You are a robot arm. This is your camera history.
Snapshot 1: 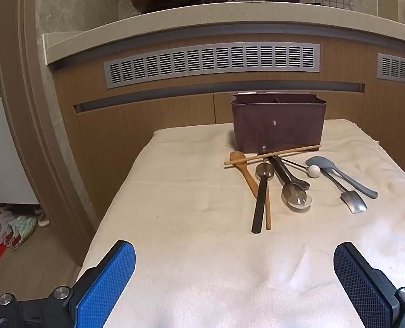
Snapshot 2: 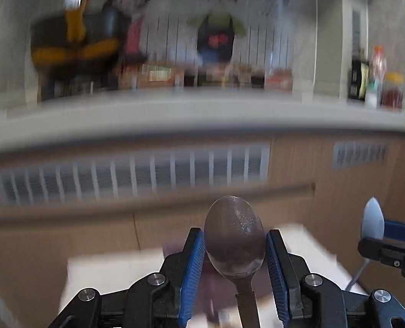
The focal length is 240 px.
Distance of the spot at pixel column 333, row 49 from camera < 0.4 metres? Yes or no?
no

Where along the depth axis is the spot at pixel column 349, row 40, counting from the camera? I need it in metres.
about 0.830 metres

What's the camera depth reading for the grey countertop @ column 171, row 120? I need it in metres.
about 0.386 metres

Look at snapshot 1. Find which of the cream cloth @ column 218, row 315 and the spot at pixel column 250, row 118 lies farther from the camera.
the spot at pixel column 250, row 118

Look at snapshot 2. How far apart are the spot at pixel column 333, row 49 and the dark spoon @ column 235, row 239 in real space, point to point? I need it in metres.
about 1.143 metres

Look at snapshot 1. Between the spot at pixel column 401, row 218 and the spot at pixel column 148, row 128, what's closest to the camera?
the spot at pixel column 401, row 218

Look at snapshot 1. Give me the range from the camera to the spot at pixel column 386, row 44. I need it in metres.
about 0.461 metres

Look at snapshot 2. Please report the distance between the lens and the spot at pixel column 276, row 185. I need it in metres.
about 0.516 metres

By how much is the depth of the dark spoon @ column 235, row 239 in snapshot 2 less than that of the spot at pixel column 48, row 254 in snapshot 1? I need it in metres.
0.831 metres

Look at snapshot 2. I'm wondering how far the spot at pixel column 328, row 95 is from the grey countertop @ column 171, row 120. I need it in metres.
about 0.932 metres

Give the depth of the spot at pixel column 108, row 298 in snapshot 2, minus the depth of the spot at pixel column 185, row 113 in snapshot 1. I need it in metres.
-0.569 metres

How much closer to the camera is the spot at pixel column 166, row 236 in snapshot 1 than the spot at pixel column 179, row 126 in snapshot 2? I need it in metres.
0.124 metres

